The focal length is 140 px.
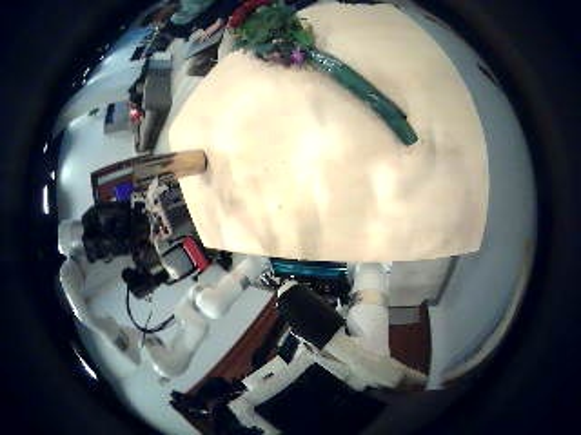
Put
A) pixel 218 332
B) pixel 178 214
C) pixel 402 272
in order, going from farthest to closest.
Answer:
pixel 178 214 → pixel 218 332 → pixel 402 272

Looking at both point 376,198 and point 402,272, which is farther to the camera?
point 402,272

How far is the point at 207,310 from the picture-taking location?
0.344 m

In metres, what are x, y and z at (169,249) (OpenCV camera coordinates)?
(-1.571, 0.470, 1.445)

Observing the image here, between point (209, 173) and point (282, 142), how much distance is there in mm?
348

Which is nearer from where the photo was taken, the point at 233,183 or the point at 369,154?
the point at 369,154

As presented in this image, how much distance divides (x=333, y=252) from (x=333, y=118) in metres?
0.335

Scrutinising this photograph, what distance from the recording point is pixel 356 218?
302 millimetres

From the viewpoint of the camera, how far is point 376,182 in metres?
0.254

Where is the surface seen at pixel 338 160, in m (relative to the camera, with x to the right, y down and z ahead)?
(0.111, -0.117, 0.276)

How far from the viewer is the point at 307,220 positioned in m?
0.367

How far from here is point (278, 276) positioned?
603 mm

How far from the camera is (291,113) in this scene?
0.915ft

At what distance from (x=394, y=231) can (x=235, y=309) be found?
6.445 ft

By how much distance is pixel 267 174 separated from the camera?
37.3cm

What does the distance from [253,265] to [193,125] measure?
65.4 centimetres

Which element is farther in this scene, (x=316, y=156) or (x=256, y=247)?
(x=256, y=247)

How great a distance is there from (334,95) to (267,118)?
0.574ft

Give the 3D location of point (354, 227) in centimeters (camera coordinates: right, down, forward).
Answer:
(16.4, 3.2, 31.2)

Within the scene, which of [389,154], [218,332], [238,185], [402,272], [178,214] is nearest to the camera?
[389,154]

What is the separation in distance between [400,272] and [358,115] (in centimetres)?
135.9

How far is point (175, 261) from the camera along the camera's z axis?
1.445 m

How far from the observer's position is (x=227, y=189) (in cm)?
47.4
